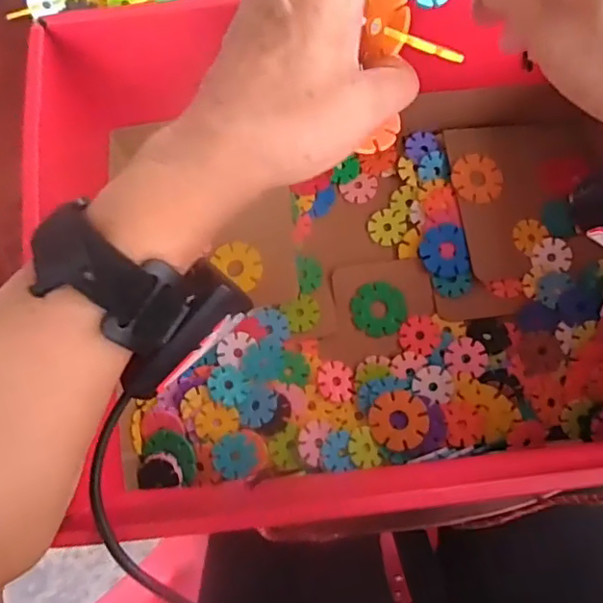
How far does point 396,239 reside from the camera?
469mm

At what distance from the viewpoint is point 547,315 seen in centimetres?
43.7

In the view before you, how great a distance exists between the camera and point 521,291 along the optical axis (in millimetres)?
449

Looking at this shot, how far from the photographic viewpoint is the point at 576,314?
0.430 meters

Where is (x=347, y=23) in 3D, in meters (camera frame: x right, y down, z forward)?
(0.017, -0.102, 0.209)

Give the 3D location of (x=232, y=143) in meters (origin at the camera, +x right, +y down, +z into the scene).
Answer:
(-0.026, -0.059, 0.214)

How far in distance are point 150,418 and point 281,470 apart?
0.102 metres

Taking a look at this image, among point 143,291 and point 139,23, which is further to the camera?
point 139,23

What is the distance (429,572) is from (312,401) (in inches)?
8.46

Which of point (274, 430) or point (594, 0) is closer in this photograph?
point (594, 0)

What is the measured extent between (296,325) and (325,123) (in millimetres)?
252

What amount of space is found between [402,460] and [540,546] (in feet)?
0.680

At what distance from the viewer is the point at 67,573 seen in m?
0.916

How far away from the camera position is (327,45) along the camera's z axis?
206mm

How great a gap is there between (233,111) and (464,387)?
0.296 m

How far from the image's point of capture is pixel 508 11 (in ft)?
0.663

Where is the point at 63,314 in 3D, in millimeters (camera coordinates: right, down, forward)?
(-90, 5, 219)

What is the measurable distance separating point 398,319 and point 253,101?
0.905 feet

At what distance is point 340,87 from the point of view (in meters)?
0.210

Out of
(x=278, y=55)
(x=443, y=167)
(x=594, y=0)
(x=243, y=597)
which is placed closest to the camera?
(x=594, y=0)

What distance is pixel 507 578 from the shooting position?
1.718 feet

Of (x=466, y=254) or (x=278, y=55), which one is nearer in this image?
(x=278, y=55)

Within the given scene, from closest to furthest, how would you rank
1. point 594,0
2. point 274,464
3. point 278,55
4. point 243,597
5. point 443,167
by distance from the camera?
point 594,0 → point 278,55 → point 274,464 → point 443,167 → point 243,597
